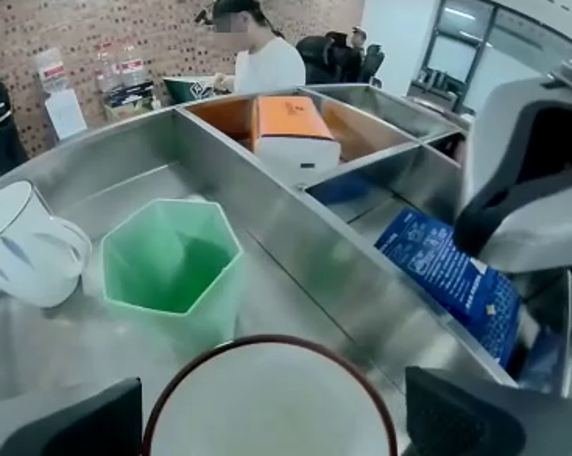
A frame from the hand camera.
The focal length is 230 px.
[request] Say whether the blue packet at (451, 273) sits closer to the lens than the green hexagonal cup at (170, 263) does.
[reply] No
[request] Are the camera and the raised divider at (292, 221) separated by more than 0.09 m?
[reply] Yes
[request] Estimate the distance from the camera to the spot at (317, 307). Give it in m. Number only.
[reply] 0.187
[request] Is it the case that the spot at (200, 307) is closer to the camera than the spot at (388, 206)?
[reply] Yes
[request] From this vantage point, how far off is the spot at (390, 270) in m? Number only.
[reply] 0.123
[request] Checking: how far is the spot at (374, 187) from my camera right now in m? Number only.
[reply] 0.256
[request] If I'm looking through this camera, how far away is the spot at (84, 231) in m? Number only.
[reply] 0.220
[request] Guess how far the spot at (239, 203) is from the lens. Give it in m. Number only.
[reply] 0.231
